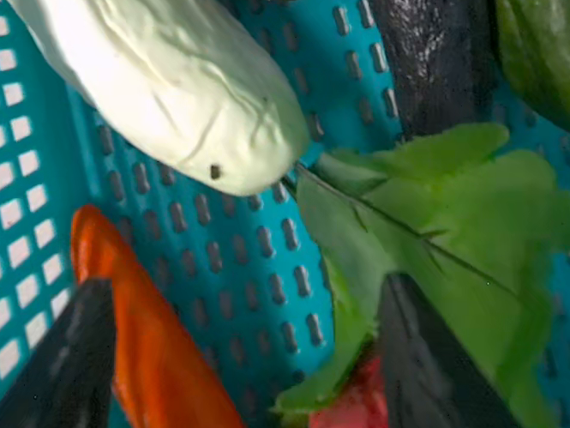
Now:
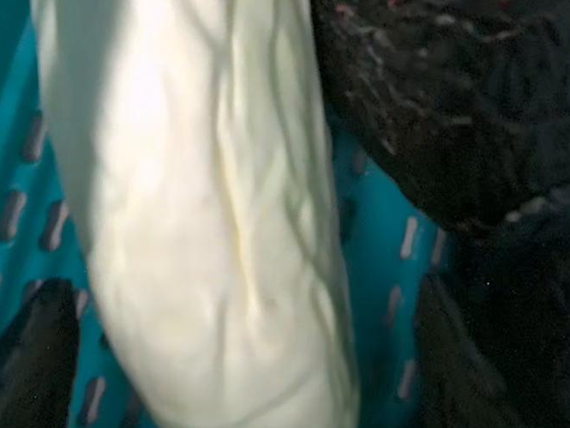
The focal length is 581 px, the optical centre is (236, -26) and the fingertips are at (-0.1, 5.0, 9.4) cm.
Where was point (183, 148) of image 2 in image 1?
[94, 40]
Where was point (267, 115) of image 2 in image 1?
[131, 3]
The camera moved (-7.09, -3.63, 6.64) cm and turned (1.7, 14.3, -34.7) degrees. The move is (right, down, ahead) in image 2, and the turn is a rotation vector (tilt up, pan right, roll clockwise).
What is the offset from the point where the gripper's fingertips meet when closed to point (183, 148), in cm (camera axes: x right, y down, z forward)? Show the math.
In image 1: (94, 40)
Lens distortion: small
With the camera's turn undone = (94, 40) rotated by (-1.7, -14.3, 34.7) degrees = (-84, -84)
Parallax in x = -84 - 183 = -267 px
Pixels from centre = -84 - 236 = -320 px
Depth = (focal length * move right - pixels from centre * move ahead) / parallax = (581 * (-7.09) - (-320) * 6.64) / (-267) = (-4119.29 - (-2124.8)) / (-267) = -1994.49 / (-267) = 7.5 cm
Right of the camera = (x - centre x) * depth / focal length = (183 - 236) * 7.5 / 581 = -0.7 cm
Down from the camera = (y - centre y) * depth / focal length = (148 - (-26)) * 7.5 / 581 = 2.2 cm
Offset = (right, down, depth) - fingertips = (-0.7, 2.2, 7.5) - (-0.1, 5.0, 9.4) = (-0.6, -2.8, -1.9) cm
Would closing now pinch that exact spot? no
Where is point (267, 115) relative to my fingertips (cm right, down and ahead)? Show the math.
In image 1: (131, 3)
Lens distortion: small
With the camera's turn undone = (131, 3) rotated by (-1.7, -14.3, 34.7) degrees = (-23, -93)
Parallax in x = -23 - 267 = -290 px
Pixels from centre = -23 - 236 = -259 px
Depth = (focal length * move right - pixels from centre * move ahead) / parallax = (581 * (-7.09) - (-259) * 6.64) / (-290) = (-4119.29 - (-1719.76)) / (-290) = -2399.53 / (-290) = 8.3 cm
Right of the camera = (x - centre x) * depth / focal length = (267 - 236) * 8.3 / 581 = 0.4 cm
Down from the camera = (y - centre y) * depth / focal length = (115 - (-26)) * 8.3 / 581 = 2.0 cm
Offset = (right, down, depth) - fingertips = (0.4, 2.0, 8.3) - (-0.1, 5.0, 9.4) = (0.5, -3.0, -1.1) cm
Would closing now pinch that exact spot? no
